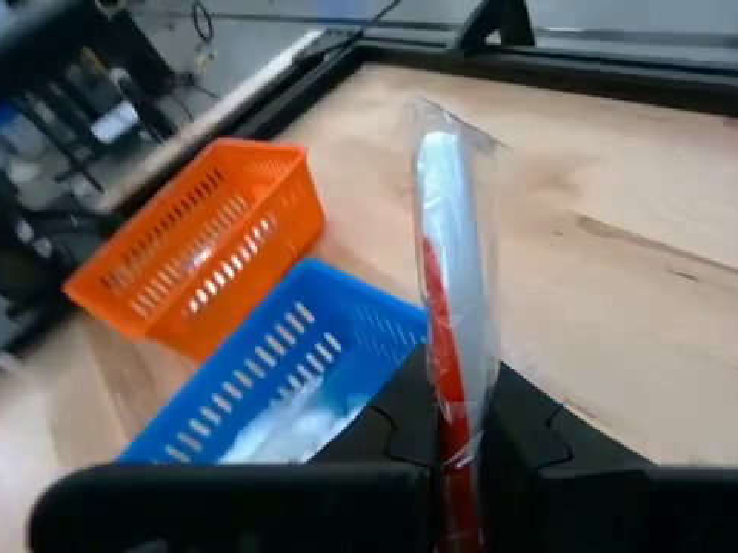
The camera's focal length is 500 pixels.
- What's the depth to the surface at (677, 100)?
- 0.280 m
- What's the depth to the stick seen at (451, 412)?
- 0.077 m
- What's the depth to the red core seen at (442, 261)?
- 0.082 m
